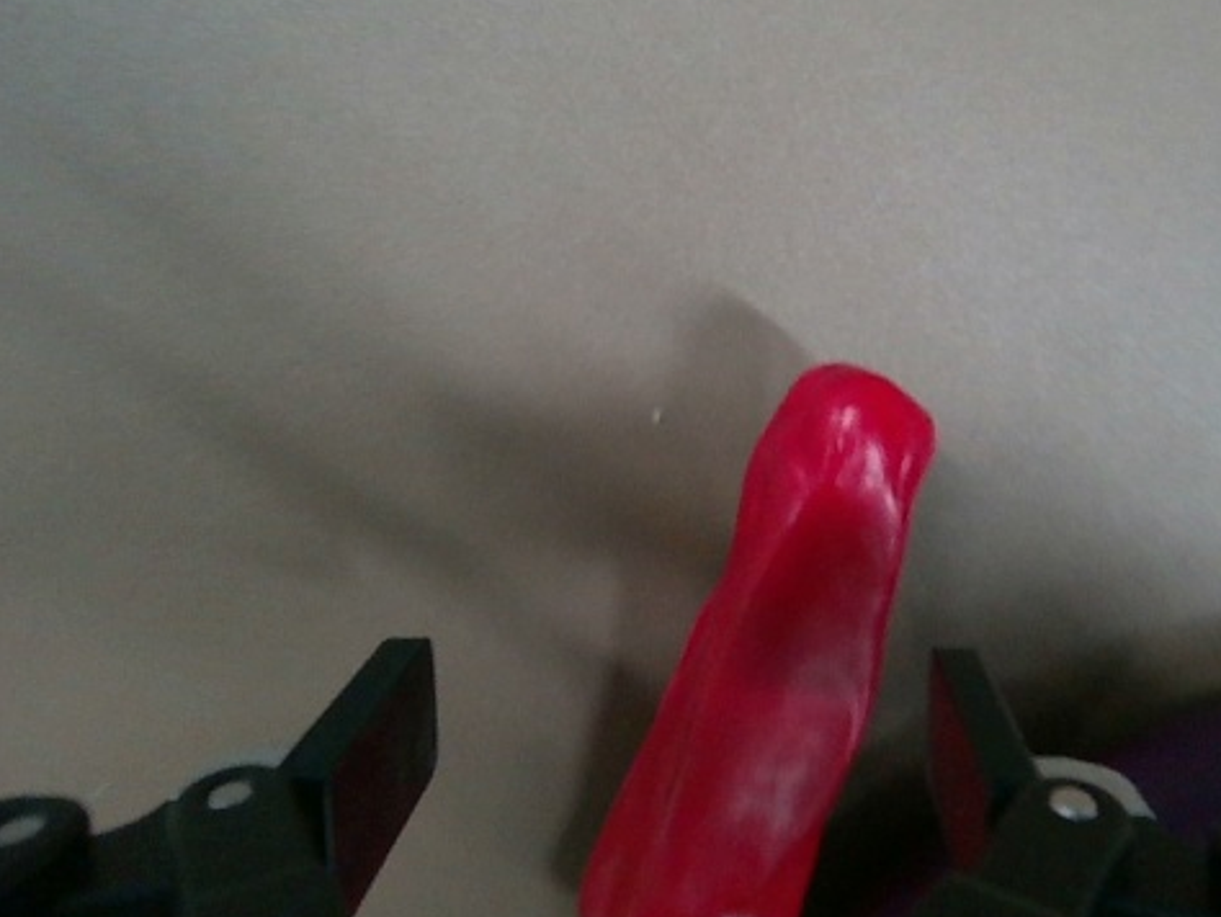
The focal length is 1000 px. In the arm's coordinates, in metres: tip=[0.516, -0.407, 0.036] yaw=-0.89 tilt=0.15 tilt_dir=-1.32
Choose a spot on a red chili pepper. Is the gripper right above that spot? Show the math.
Red chili pepper: at (704, 856)
Where the gripper would land: (680, 702)
Error right in the picture: about 0.003 m
Error up in the picture: about -0.025 m
Picture right, in the arm's axes = (cos(yaw), sin(yaw)) = (cos(-0.89), sin(-0.89)) = (0.629, -0.777)
Picture up, in the arm's axes = (-sin(yaw), cos(yaw)) = (0.777, 0.629)
Move = error right * picture right + error up * picture up = 0.003 * (0.629, -0.777) + (-0.025) * (0.777, 0.629) = (-0.018, -0.018) m
Target = tip + move = (0.516, -0.407) + (-0.018, -0.018) = (0.498, -0.425) m
Distance to move = sqrt((-0.018)^2 + (-0.018)^2) = 0.025 m
Lined up (within 0.02 m)? 0.025 >= 0.02, so no
